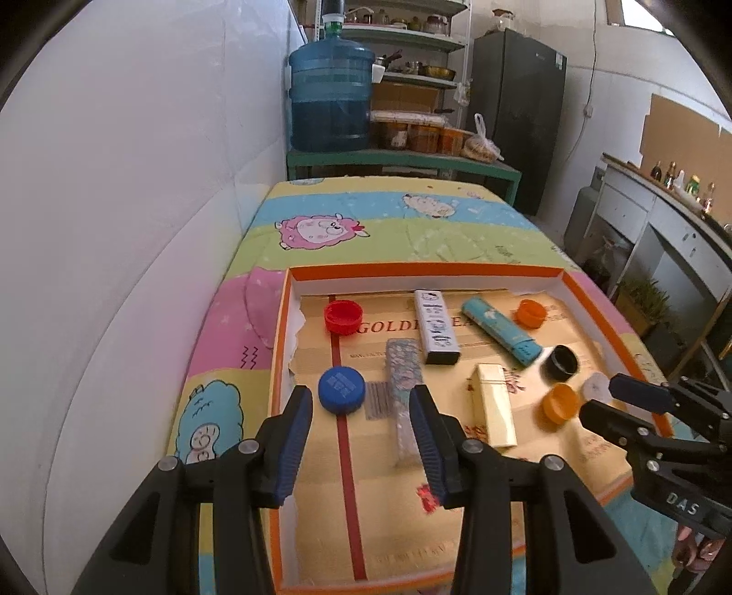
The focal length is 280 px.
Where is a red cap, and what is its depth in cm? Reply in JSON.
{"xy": [344, 315], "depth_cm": 22.6}
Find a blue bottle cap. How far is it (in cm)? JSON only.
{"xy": [341, 387], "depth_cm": 16.6}
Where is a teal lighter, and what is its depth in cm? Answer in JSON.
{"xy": [481, 312], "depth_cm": 22.7}
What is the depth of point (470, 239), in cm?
36.0
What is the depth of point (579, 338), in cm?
21.9
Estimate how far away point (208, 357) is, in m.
0.199
